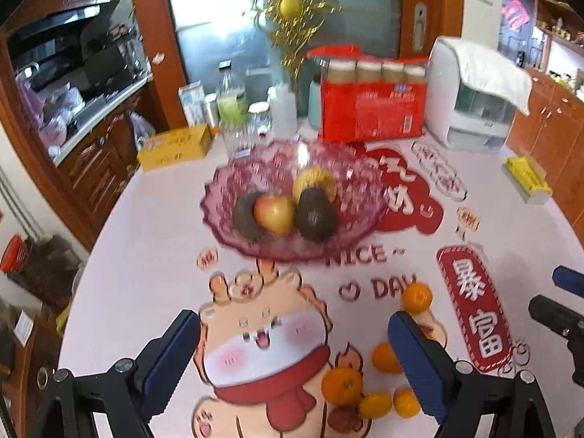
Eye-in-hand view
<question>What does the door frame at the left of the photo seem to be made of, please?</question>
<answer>It seems to be made of reddish-brown wood.</answer>
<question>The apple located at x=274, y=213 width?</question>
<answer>around 5.5 centimetres</answer>
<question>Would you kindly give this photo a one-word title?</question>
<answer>Fruit</answer>
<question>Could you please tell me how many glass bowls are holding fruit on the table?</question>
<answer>One bowl</answer>
